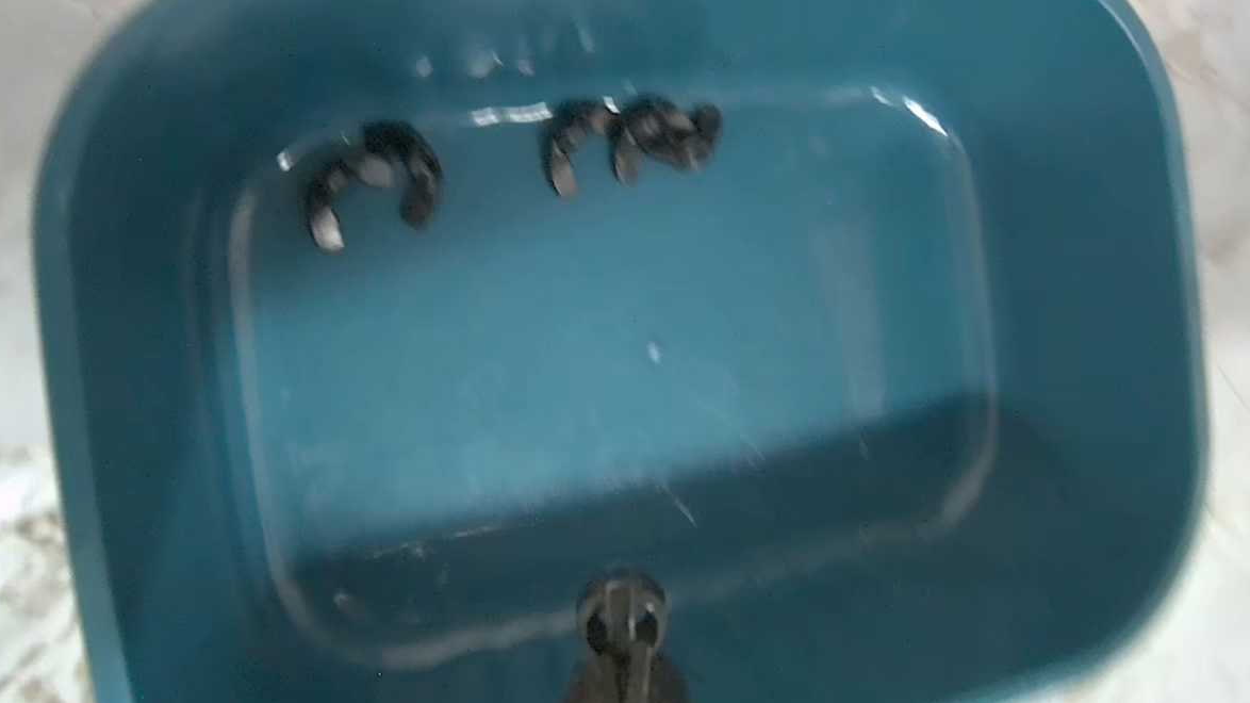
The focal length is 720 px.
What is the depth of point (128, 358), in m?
0.137
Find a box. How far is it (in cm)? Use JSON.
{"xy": [134, 309], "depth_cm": 14.1}
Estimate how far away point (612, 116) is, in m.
0.198
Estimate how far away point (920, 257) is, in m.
0.224
